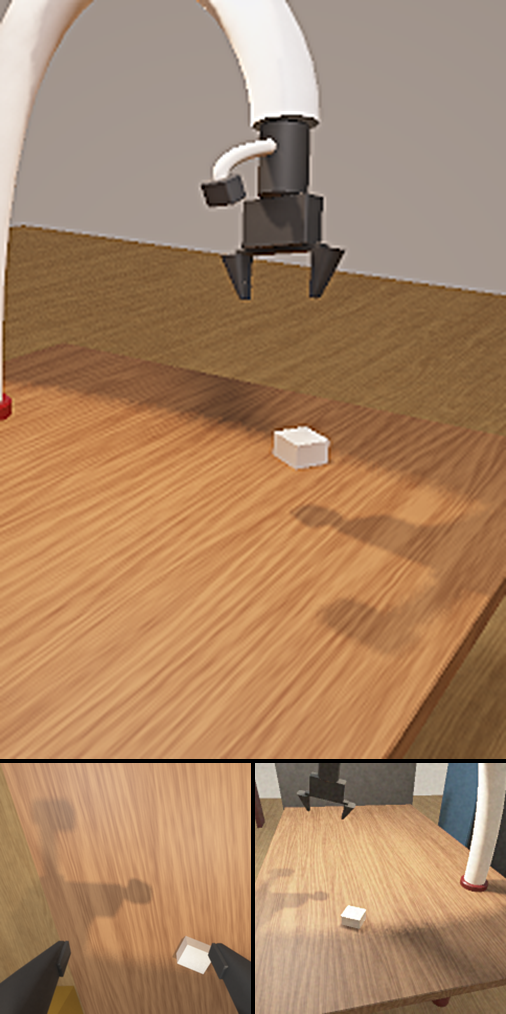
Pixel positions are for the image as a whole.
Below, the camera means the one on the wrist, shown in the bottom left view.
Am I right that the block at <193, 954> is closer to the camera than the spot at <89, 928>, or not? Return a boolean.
True
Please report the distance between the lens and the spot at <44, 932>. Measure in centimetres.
129.4 cm
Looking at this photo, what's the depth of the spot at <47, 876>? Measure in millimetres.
379 mm
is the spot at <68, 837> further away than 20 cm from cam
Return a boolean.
True
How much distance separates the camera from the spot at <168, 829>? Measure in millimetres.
305 mm
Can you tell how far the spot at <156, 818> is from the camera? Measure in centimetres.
30.4 cm
